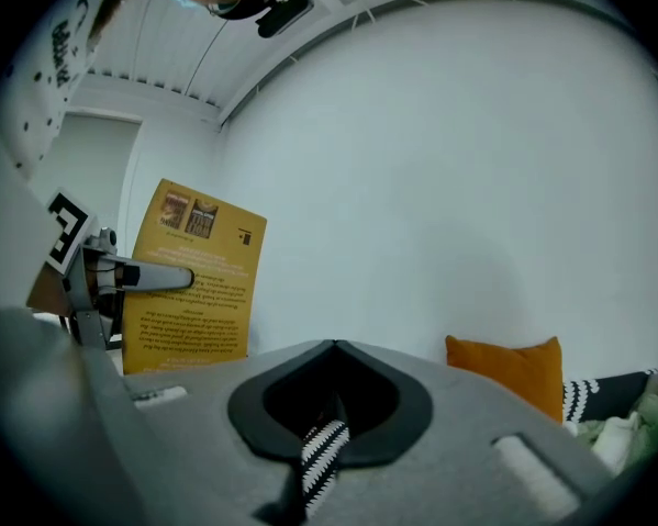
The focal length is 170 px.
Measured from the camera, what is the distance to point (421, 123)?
1.437 ft

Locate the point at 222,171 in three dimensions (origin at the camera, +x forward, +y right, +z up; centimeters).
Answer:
(156.5, -121.7, 102.1)

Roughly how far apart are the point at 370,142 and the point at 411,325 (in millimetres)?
703

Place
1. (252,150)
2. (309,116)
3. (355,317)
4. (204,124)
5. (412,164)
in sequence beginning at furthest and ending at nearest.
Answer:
(204,124) → (252,150) → (309,116) → (355,317) → (412,164)

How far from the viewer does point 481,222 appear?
1.200 ft

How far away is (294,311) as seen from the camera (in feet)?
2.772

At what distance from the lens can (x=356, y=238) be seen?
2.033ft

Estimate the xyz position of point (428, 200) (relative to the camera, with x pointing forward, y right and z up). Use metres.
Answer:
(0.456, 0.315, 0.197)

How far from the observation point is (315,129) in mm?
735

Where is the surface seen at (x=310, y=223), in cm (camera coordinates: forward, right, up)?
(76.2, -8.8, 18.4)

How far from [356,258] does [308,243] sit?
0.263 m

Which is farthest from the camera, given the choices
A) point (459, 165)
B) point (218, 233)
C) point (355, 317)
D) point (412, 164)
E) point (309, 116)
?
point (309, 116)

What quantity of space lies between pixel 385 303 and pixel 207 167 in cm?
239.0

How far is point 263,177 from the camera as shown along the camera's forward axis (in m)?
1.020

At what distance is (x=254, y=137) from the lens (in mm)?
1139

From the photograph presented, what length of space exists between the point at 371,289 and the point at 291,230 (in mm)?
509

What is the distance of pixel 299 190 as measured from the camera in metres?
0.806

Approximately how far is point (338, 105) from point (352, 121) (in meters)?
0.164

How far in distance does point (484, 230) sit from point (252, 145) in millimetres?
1619

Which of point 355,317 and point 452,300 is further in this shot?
point 355,317

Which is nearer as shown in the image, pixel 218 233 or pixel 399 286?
pixel 218 233

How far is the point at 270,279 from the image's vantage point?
971 millimetres

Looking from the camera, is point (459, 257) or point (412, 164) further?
point (412, 164)
